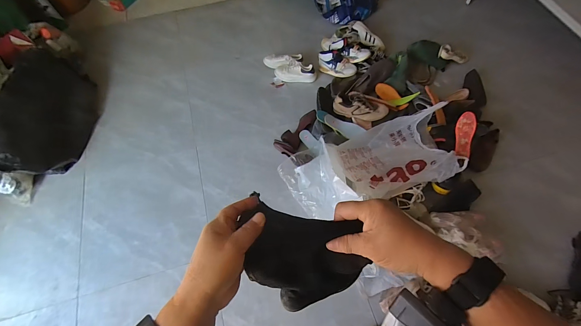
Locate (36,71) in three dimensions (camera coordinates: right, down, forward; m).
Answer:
(-1.096, -0.393, 1.186)

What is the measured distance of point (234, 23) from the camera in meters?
1.774

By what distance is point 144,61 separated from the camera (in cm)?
167.9

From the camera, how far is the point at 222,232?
0.301 meters

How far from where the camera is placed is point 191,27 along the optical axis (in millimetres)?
1776

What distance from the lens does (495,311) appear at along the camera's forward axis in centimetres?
23.6

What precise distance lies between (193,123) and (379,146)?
98.5 cm

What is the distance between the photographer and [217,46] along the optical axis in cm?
171.9

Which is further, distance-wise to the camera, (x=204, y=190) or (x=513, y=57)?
(x=513, y=57)

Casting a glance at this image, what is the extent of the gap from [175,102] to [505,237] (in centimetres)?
177.1

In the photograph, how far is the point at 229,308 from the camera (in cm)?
111.7

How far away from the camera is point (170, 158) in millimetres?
1417

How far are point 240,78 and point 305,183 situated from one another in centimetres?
76.6

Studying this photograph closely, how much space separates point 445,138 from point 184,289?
1.284 metres

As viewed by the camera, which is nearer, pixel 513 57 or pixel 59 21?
pixel 513 57

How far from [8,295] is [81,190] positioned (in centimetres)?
48.5

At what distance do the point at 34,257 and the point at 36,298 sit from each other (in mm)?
172

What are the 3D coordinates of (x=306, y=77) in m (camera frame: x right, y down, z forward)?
(0.093, -0.488, 1.570)

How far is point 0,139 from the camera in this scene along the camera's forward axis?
111.8 cm

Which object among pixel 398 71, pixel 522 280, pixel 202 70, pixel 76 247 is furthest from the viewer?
pixel 202 70

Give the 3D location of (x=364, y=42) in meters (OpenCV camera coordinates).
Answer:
(0.432, -0.708, 1.611)

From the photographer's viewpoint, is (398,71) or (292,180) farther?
(398,71)

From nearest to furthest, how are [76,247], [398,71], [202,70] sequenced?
[76,247] → [398,71] → [202,70]
